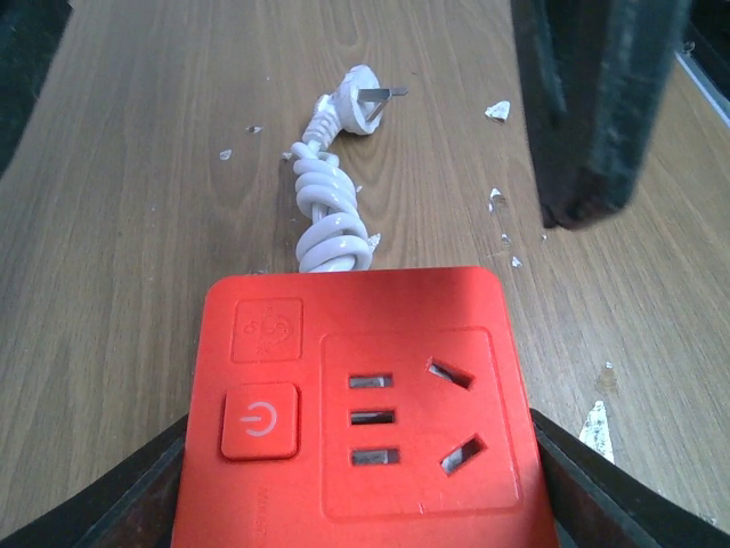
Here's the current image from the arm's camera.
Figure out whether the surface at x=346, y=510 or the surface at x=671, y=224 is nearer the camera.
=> The surface at x=346, y=510.
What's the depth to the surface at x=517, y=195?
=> 21.7 centimetres.
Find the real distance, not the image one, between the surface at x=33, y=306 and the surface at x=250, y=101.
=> 14.8 centimetres.
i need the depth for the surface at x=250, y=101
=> 24.9 centimetres.
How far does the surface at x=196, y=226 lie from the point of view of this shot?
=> 20.6 centimetres.
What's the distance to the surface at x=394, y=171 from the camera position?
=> 22.4 centimetres.
